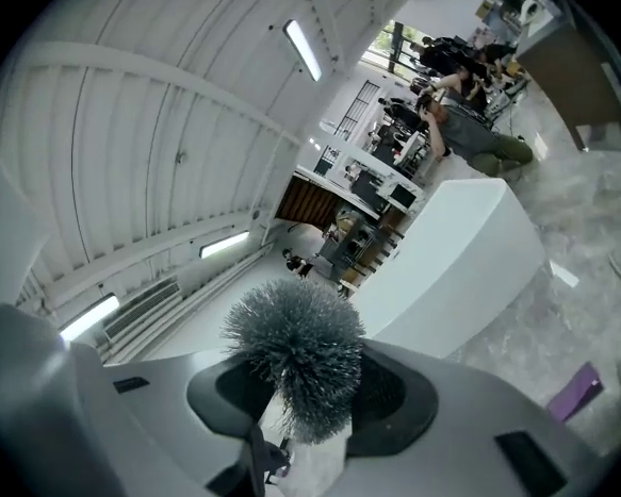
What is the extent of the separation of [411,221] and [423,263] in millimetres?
2150

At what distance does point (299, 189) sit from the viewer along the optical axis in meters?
4.224

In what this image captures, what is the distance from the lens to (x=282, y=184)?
3543 mm

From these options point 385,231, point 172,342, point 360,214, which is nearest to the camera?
point 172,342

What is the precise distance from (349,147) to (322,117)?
89.5 centimetres

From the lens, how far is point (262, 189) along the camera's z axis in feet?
10.766

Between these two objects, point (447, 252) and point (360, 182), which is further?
point (360, 182)

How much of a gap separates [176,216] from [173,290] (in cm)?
106.1

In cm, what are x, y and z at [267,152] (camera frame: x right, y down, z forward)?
(-78.5, -177.4, 270.5)

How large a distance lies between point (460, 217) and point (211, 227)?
9.313 feet

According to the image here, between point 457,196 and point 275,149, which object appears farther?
point 275,149

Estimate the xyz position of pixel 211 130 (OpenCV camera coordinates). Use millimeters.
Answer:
(-1135, -1370, 1464)

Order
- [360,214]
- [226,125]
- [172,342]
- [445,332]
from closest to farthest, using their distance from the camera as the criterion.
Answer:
[445,332] < [226,125] < [172,342] < [360,214]

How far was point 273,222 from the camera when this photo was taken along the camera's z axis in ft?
13.862

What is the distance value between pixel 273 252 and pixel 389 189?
144.90 inches

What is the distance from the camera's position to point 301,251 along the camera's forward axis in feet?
17.259

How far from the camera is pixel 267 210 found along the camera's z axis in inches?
149.76

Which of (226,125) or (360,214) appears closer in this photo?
(226,125)

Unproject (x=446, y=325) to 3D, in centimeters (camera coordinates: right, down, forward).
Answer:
(79.2, 43.7, 70.4)

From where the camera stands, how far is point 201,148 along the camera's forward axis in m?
1.509

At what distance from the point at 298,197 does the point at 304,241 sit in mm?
1910

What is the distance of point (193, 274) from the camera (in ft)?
8.100

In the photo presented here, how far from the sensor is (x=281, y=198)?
148.21 inches
